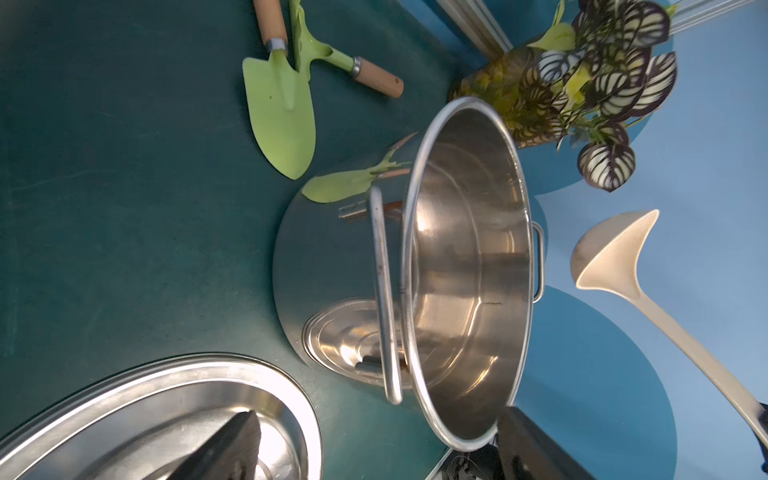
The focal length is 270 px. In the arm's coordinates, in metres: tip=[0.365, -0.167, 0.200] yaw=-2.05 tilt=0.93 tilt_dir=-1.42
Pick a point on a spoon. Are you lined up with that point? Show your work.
Spoon: pixel (620, 232)
Going straight down, the gripper lands at: (212, 319)
Error right in the image: about 0.270 m
Error up in the image: about 0.070 m
Image right, in the arm's axes = (cos(yaw), sin(yaw)) = (cos(-2.05), sin(-2.05)) = (-0.461, -0.887)
Image up, in the arm's axes = (-sin(yaw), cos(yaw)) = (0.887, -0.461)
Move = error right * image right + error up * image up = 0.270 * (-0.461, -0.887) + 0.070 * (0.887, -0.461) = (-0.062, -0.272) m
New position = tip + move = (0.365, -0.167) + (-0.062, -0.272) = (0.303, -0.439) m
Length of the move = sqrt((-0.062)^2 + (-0.272)^2) = 0.279 m
Lined up (within 0.02 m)? 0.279 >= 0.02, so no
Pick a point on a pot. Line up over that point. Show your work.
Pot: pixel (430, 237)
Going straight down, the gripper lands at: (212, 319)
Error right in the image: about 0.236 m
Error up in the image: about 0.072 m
Image right, in the arm's axes = (cos(yaw), sin(yaw)) = (cos(-2.05), sin(-2.05)) = (-0.461, -0.887)
Image up, in the arm's axes = (-sin(yaw), cos(yaw)) = (0.887, -0.461)
Move = error right * image right + error up * image up = 0.236 * (-0.461, -0.887) + 0.072 * (0.887, -0.461) = (-0.045, -0.243) m
New position = tip + move = (0.365, -0.167) + (-0.045, -0.243) = (0.320, -0.410) m
Length of the move = sqrt((-0.045)^2 + (-0.243)^2) = 0.247 m
Lined up before the move (within 0.02 m)? 0.247 >= 0.02, so no
